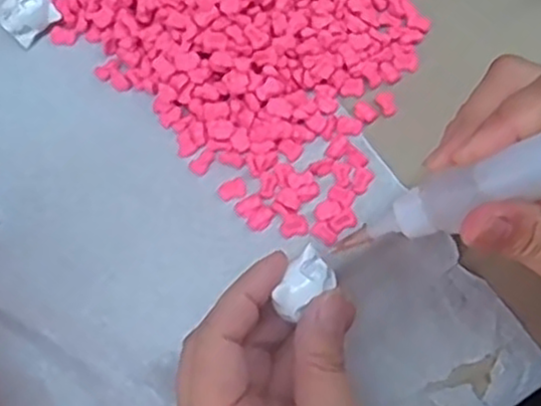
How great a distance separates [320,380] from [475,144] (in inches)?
3.81

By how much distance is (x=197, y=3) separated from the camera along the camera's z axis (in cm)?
32.8

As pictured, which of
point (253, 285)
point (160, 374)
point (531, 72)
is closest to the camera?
point (531, 72)

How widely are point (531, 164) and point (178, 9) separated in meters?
0.184

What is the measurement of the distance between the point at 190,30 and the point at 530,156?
174mm

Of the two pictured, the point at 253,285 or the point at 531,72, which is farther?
the point at 253,285

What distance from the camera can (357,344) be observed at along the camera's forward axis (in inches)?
12.13

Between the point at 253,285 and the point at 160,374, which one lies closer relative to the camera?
the point at 253,285

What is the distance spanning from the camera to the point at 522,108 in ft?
0.733

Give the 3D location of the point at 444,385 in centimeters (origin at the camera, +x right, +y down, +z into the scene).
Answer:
(7.1, 7.3, 29.8)

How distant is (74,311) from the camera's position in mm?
316

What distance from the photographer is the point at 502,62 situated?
0.244 metres

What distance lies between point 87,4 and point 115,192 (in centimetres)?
9.5

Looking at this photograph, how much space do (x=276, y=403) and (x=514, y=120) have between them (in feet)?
0.450

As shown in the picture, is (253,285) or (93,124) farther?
(93,124)

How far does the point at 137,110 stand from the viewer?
0.345 metres

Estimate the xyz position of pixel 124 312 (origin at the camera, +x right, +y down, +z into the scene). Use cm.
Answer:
(-6.0, 4.4, 31.7)

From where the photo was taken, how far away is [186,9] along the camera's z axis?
332 mm

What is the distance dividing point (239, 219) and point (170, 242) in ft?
0.104

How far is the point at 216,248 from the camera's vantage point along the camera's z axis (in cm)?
32.2

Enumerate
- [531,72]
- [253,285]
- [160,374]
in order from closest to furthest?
[531,72], [253,285], [160,374]

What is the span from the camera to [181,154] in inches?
13.25

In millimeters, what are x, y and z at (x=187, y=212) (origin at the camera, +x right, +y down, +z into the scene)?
(-36, 3, 328)
